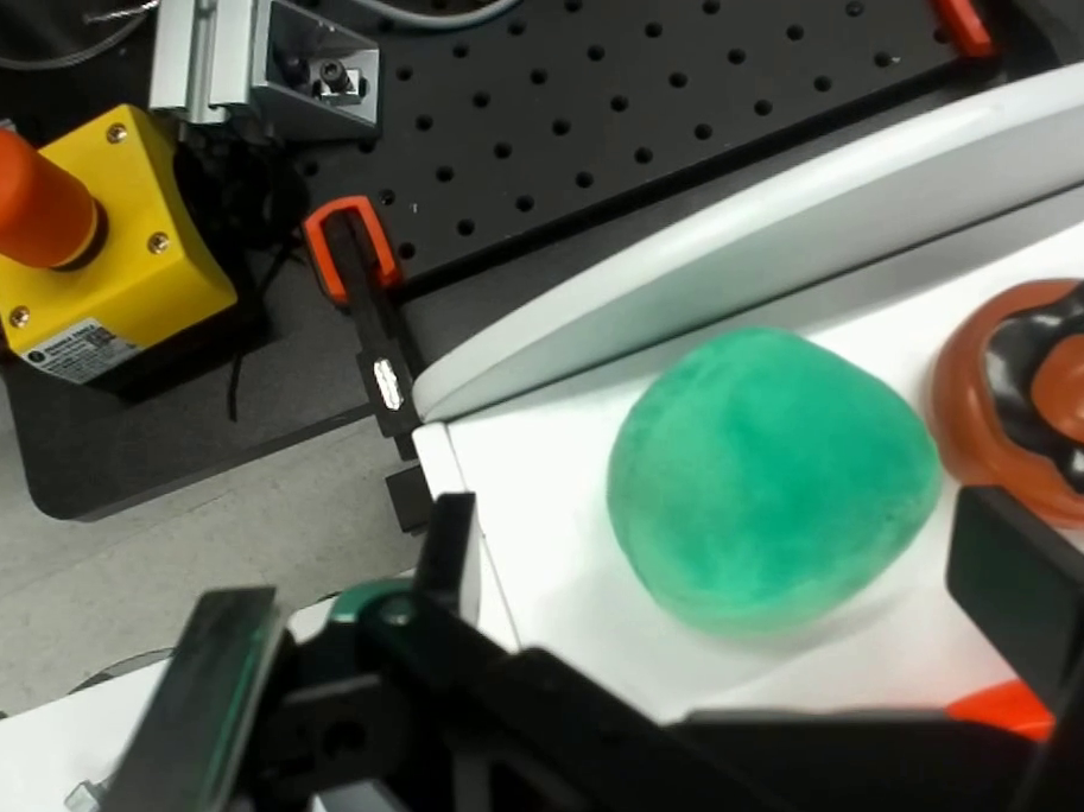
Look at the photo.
The depth of the green ball seen at (771, 481) is 6.3 in.
The depth of the yellow box seen at (124, 202) is 12.2 in.
The depth of the black perforated plate seen at (601, 131) is 13.8 in.
The depth of the curved grey panel seen at (812, 243) is 8.0 in.
